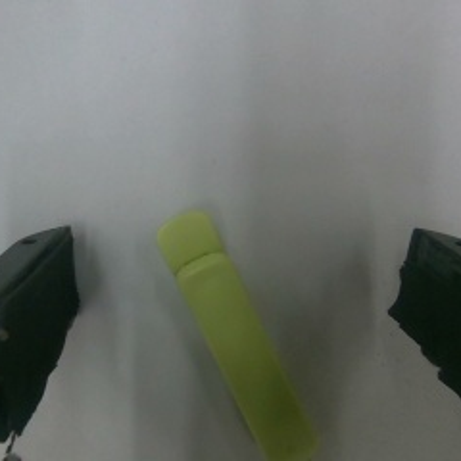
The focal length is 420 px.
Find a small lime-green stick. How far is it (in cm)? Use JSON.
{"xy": [212, 285], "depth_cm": 9.5}
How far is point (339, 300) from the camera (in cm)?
11.0
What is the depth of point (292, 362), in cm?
11.0
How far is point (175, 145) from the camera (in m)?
0.104
